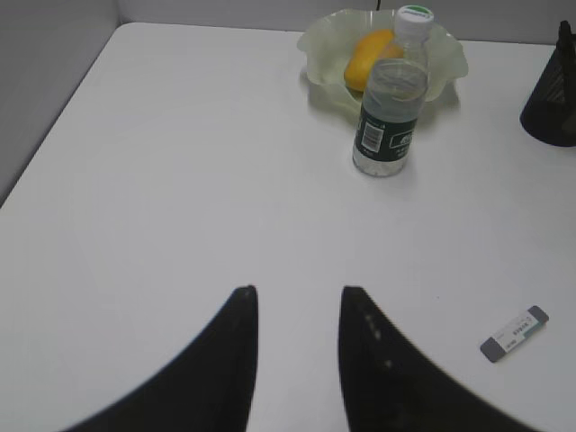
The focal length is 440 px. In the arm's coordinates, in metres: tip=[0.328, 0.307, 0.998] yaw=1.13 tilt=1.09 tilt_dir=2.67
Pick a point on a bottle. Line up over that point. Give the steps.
Bottle: at (392, 101)
Spot straight below the gripper: below the picture
Error right in the picture: about 0.101 m
Error up in the picture: about 0.291 m
Picture right, in the arm's axes = (cos(yaw), sin(yaw)) = (cos(1.13), sin(1.13)) = (0.427, 0.904)
Picture up, in the arm's axes = (-sin(yaw), cos(yaw)) = (-0.904, 0.427)
Move = error right * picture right + error up * picture up = 0.101 * (0.427, 0.904) + 0.291 * (-0.904, 0.427) = (-0.220, 0.216) m
Goal = tip + move = (0.328, 0.307) + (-0.220, 0.216) = (0.108, 0.523) m
Distance to move = sqrt((-0.220)^2 + 0.216^2) = 0.308 m
Already lined up (within 0.02 m)? 0.308 >= 0.02, so no
